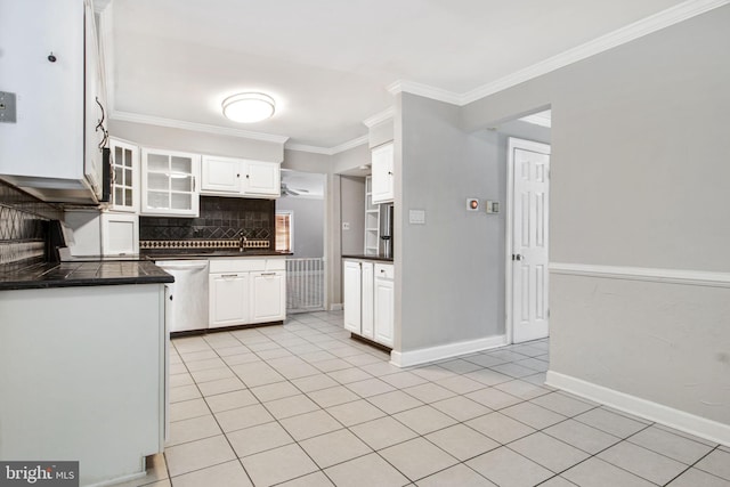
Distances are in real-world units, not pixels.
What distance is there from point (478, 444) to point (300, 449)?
0.93 meters

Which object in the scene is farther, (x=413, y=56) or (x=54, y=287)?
(x=413, y=56)

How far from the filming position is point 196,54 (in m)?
2.85

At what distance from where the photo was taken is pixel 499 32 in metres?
2.56

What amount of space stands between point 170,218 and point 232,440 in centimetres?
341

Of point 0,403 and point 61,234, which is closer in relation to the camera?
point 0,403

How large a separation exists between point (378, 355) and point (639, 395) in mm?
2007

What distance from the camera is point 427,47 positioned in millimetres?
2764

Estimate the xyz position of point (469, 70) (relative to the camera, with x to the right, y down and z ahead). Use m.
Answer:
(0.82, -1.37, 3.14)

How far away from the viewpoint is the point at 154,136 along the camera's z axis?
14.3 feet

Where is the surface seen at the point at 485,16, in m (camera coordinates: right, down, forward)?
(0.72, -1.36, 2.38)

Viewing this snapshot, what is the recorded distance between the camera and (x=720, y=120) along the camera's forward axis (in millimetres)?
2158

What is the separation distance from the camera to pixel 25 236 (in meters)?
2.25

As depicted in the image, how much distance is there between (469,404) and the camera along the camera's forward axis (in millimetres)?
2602

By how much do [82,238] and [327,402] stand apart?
2893 millimetres

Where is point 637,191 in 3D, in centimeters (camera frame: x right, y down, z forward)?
(171, -33, 250)

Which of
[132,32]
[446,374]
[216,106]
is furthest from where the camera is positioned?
[216,106]

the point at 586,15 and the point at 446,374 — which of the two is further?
the point at 446,374

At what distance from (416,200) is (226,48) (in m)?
1.85

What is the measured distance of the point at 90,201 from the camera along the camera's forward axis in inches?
107

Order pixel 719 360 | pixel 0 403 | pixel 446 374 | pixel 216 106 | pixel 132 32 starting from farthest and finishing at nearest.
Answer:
1. pixel 216 106
2. pixel 446 374
3. pixel 132 32
4. pixel 719 360
5. pixel 0 403

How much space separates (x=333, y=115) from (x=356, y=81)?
927 millimetres

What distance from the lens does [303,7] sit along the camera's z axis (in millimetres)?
2287
